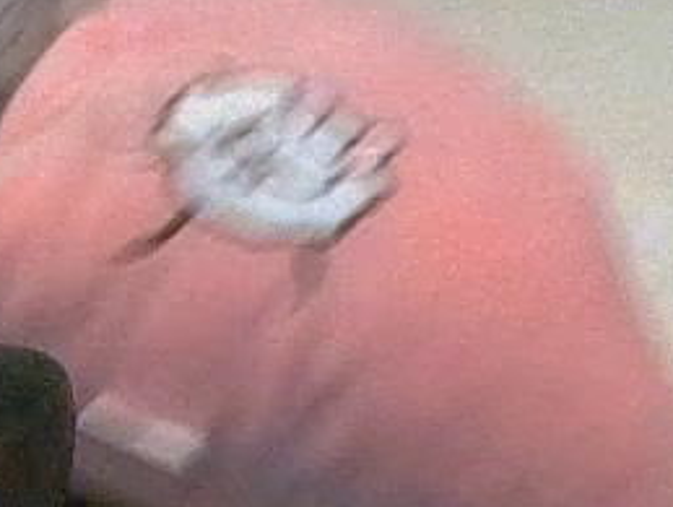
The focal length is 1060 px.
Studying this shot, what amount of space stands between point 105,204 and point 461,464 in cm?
11.7

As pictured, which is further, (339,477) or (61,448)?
(339,477)

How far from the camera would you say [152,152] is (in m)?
0.30

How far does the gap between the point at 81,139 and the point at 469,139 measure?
0.418ft

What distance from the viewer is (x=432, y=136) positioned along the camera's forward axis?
34.4cm

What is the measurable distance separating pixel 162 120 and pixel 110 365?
8.2 centimetres

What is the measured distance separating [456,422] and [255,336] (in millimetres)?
58

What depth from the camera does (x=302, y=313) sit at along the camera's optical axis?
0.909 ft

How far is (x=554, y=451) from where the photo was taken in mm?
285

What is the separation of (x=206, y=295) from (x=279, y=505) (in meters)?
0.06

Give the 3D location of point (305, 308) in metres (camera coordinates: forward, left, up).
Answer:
(0.278, 0.008, -0.015)

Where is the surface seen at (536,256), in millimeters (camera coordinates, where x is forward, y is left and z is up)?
(312, -58, -1)

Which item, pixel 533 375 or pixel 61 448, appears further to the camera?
pixel 533 375

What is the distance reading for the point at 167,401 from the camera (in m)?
0.27

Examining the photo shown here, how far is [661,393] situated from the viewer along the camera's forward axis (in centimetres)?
30.8

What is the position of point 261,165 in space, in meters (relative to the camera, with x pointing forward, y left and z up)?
(0.307, 0.022, 0.025)

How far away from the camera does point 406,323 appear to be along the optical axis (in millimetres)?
284

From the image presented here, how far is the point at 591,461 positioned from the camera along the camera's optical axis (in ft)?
0.94

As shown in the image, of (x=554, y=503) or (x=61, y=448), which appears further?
(x=554, y=503)

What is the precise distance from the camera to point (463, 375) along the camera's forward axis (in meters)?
0.28

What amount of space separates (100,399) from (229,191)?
0.07 meters
